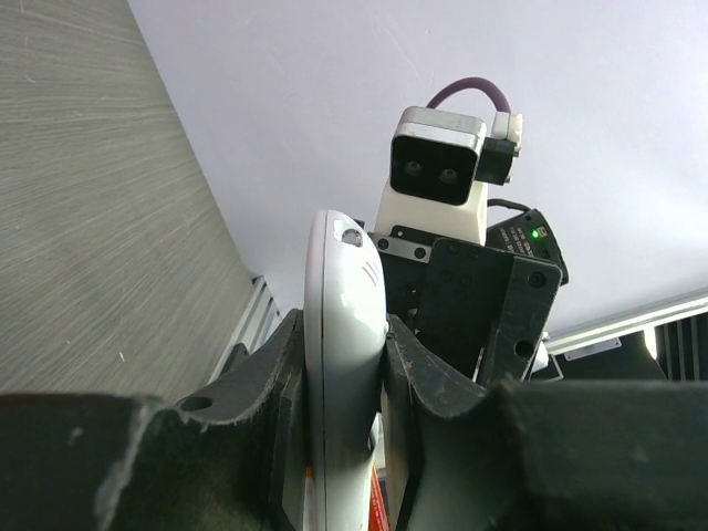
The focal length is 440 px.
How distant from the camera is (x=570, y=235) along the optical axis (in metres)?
0.741

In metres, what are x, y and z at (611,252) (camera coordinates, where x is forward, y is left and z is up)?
(0.754, -0.448, 0.027)

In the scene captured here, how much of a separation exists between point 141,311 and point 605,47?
2.336 feet

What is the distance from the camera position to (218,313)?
1.802 ft

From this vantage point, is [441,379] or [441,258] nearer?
[441,379]

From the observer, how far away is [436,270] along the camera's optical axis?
215 millimetres

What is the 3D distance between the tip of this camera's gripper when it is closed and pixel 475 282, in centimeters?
8.8

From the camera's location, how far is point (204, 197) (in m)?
0.620

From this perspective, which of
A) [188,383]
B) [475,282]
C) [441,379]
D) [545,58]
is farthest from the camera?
[545,58]

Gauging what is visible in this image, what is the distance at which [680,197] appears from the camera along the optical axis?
720 mm

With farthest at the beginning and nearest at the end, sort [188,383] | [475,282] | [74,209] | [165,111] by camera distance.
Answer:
[165,111] > [188,383] > [74,209] > [475,282]

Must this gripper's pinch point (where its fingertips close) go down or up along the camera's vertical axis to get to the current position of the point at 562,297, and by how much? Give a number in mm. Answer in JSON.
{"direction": "down", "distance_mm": 35}

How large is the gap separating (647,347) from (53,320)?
3.385ft

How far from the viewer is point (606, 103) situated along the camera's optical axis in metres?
0.661

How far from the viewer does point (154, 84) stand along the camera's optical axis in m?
0.568

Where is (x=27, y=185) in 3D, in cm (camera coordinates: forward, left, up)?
(30.4, 23.3, 5.9)

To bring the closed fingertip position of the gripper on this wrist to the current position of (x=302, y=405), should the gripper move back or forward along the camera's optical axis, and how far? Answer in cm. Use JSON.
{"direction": "back", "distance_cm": 4.6}

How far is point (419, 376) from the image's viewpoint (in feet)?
0.290

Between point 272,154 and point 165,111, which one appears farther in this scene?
point 272,154

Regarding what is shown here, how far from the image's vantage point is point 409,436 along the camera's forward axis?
69 millimetres

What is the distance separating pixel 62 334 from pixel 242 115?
1.461ft

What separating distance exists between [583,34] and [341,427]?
728 millimetres

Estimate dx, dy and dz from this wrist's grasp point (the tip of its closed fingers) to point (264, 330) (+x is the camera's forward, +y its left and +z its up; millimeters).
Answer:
(527, 137, -79)

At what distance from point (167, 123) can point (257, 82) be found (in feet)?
0.472

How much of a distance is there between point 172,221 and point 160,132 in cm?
13.1

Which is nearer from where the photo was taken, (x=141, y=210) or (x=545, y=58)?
(x=141, y=210)

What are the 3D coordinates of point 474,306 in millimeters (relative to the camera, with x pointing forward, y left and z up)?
(212, -58, -19)
